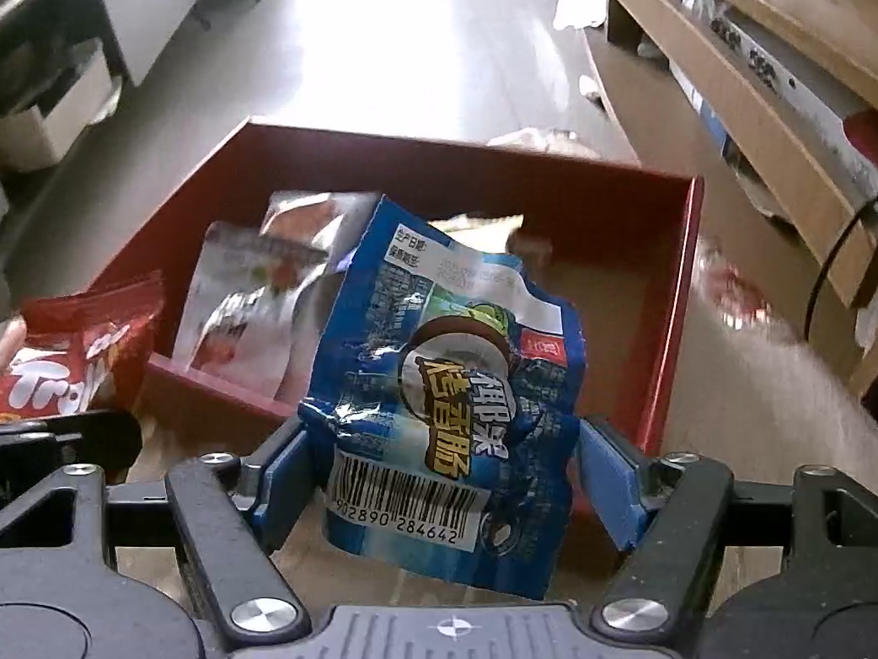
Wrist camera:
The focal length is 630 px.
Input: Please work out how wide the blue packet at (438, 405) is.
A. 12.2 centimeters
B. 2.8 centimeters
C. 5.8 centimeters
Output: C
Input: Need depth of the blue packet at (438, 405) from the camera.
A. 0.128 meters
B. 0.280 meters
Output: A
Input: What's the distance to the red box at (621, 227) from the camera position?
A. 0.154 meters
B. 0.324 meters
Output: B
